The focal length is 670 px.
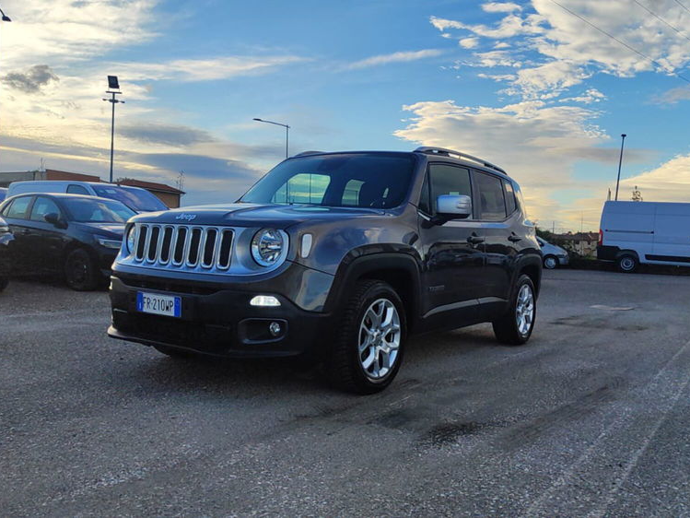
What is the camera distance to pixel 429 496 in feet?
9.70

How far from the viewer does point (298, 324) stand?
13.9 ft

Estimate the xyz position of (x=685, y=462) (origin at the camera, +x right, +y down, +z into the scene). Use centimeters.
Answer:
(178, 106, 342)

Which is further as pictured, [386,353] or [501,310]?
[501,310]

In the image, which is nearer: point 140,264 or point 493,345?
point 140,264

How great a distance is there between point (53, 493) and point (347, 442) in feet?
4.73

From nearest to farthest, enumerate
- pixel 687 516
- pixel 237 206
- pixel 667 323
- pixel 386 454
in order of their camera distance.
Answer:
pixel 687 516, pixel 386 454, pixel 237 206, pixel 667 323

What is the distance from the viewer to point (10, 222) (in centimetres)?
1131

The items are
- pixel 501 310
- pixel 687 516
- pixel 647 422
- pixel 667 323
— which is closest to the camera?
pixel 687 516

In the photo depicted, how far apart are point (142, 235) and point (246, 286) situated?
3.66 ft

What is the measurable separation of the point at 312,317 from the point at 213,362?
1607mm

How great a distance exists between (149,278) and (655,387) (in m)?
3.86

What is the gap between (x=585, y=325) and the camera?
8716 mm

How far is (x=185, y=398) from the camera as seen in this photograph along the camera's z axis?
14.7ft

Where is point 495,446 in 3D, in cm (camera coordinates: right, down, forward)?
(82, 102, 363)

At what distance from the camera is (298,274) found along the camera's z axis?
425 cm

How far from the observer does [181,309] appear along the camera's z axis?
4375 mm

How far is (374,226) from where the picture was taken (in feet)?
15.5

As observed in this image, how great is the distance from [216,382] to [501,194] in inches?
140

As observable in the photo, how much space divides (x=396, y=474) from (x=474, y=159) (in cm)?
402

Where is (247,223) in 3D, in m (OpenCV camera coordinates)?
(-0.62, -0.23, 4.35)

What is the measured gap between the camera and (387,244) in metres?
4.77

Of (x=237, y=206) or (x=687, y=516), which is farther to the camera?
(x=237, y=206)
